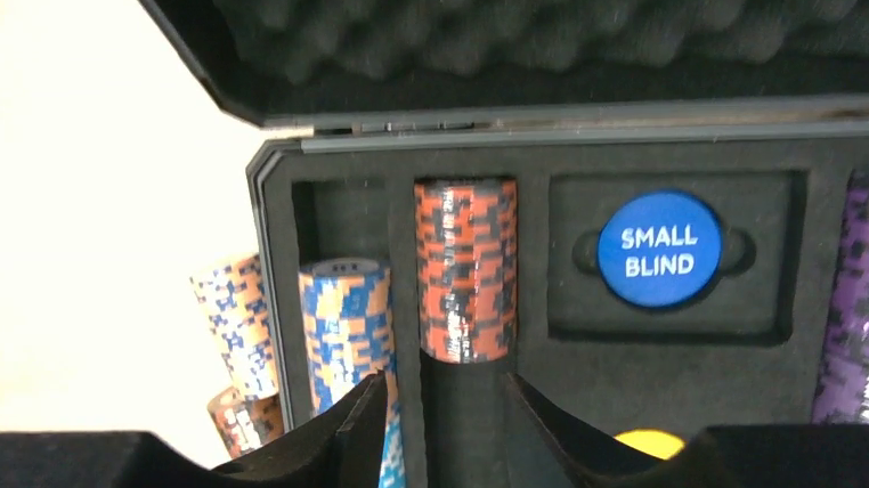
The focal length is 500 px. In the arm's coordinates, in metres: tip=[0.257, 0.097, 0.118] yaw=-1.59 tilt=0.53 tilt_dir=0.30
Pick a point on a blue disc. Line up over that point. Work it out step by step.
Blue disc: at (658, 245)
Going straight down, the gripper lands at: (463, 329)
Gap right in the picture: about 0.075 m
Gap up in the picture: about 0.027 m
Picture right, in the arm's axes = (cos(yaw), sin(yaw)) = (cos(-1.59), sin(-1.59)) = (-0.019, -1.000)
Picture up, in the arm's axes = (-sin(yaw), cos(yaw)) = (1.000, -0.019)
Move = gap right * picture right + gap up * picture up = 0.075 * (-0.019, -1.000) + 0.027 * (1.000, -0.019) = (0.026, -0.076) m
Goal = tip + move = (0.257, 0.097) + (0.026, -0.076) = (0.283, 0.021) m
Distance to move = sqrt(0.026^2 + (-0.076)^2) = 0.080 m
Lined up already (within 0.02 m)? 0.080 >= 0.02, so no
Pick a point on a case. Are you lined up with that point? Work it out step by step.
Case: at (611, 89)
Going straight down, the gripper lands at: (463, 329)
Gap right in the picture: about 0.049 m
Gap up in the picture: about 0.087 m
Picture right, in the arm's axes = (cos(yaw), sin(yaw)) = (cos(-1.59), sin(-1.59)) = (-0.019, -1.000)
Picture up, in the arm's axes = (-sin(yaw), cos(yaw)) = (1.000, -0.019)
Move = gap right * picture right + gap up * picture up = 0.049 * (-0.019, -1.000) + 0.087 * (1.000, -0.019) = (0.086, -0.051) m
Goal = tip + move = (0.257, 0.097) + (0.086, -0.051) = (0.343, 0.046) m
Distance to move = sqrt(0.086^2 + (-0.051)^2) = 0.100 m
Lined up (within 0.02 m)? 0.100 >= 0.02, so no
